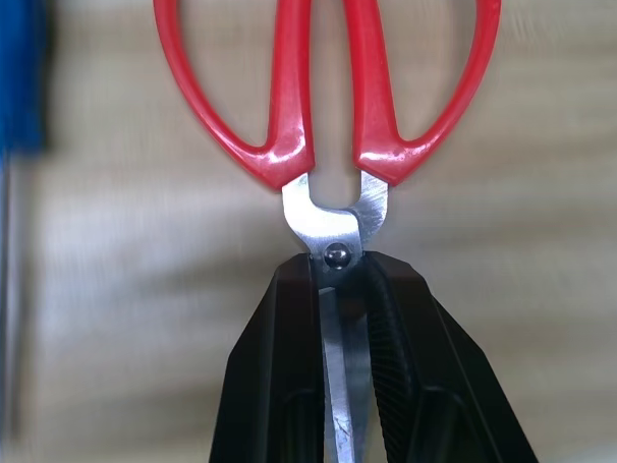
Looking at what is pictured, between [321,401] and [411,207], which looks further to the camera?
[411,207]

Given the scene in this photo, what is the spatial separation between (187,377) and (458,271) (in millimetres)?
76

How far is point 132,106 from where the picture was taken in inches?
4.05

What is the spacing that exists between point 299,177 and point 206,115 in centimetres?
2.8

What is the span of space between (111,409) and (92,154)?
6.5 centimetres

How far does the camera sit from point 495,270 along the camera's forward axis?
10.9 centimetres

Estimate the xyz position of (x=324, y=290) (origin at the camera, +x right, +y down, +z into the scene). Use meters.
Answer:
(0.004, 0.014, 0.099)

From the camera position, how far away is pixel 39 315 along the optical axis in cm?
9.9

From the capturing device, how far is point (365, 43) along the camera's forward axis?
10.1cm

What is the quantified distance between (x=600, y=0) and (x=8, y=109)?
0.167 m

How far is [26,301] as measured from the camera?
9.9 centimetres

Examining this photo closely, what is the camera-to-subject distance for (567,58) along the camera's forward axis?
116mm

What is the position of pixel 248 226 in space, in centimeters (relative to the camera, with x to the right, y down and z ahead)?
(-1.5, -0.1, 10.4)

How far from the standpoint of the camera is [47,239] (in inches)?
3.92

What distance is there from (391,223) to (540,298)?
47mm

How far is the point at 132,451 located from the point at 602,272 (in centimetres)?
13.5

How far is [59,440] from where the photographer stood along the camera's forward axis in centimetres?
9.9

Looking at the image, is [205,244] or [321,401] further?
[205,244]

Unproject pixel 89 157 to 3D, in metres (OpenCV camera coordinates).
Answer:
(-0.056, -0.019, 0.101)

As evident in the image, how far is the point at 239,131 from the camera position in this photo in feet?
0.344
